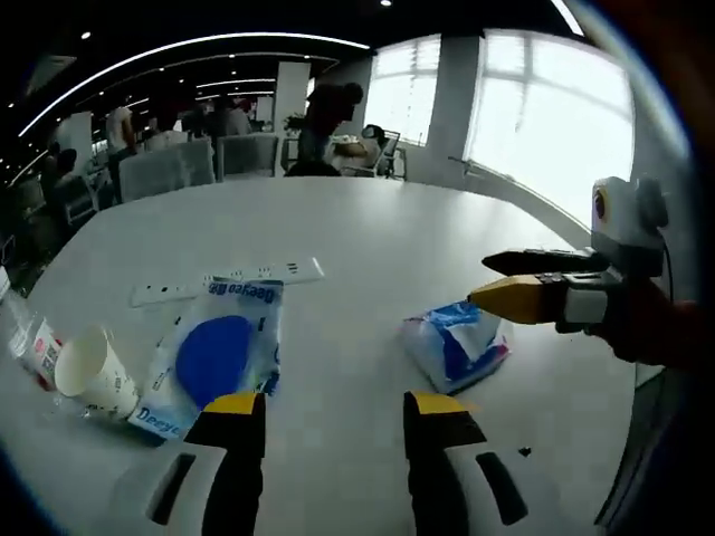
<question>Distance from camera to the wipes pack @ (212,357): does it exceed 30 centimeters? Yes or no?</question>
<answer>no</answer>
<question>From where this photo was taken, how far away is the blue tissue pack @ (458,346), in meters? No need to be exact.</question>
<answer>0.21 meters</answer>
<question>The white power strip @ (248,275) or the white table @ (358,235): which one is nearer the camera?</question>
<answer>the white power strip</answer>
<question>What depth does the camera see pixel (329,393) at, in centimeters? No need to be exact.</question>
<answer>20 centimeters</answer>
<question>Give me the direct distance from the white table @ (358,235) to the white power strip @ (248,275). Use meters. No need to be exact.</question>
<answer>0.21 meters</answer>
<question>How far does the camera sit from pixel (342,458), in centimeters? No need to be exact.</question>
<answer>15 centimeters</answer>
